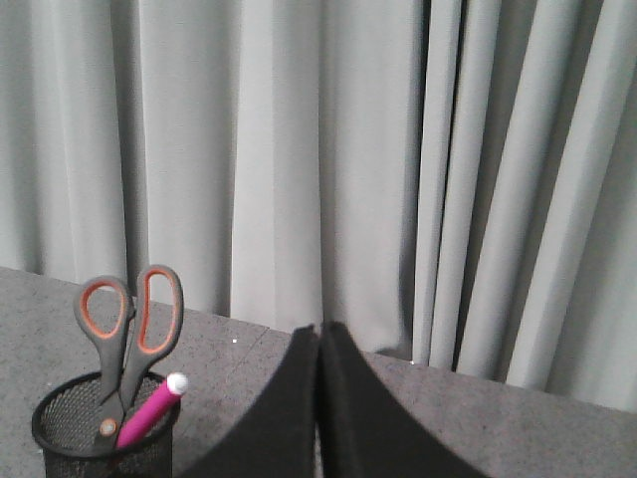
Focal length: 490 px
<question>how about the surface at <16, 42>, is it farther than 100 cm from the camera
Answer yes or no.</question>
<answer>No.</answer>
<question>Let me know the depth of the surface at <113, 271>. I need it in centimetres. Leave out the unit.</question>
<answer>67.7</answer>
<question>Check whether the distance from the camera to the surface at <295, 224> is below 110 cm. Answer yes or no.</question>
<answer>Yes.</answer>
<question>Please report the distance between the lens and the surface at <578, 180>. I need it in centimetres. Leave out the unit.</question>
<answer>50.8</answer>
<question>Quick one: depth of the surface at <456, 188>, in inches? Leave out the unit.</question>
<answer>21.3</answer>
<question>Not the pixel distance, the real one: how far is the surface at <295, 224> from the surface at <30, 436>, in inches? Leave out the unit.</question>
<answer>12.8</answer>
